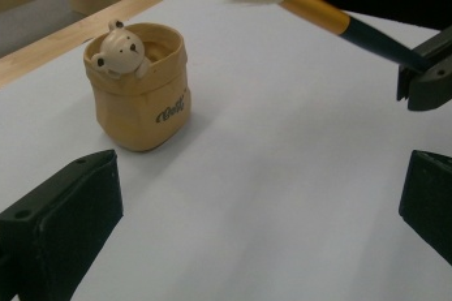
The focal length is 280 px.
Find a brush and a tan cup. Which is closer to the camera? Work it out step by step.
Brush: at (369, 34), depth ≈ 10.3 cm
Tan cup: at (143, 106), depth ≈ 21.3 cm
Depths: 10.3 < 21.3
Answer: brush
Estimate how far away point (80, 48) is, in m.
0.361
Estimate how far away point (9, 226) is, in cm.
5.6
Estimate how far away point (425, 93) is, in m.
0.133
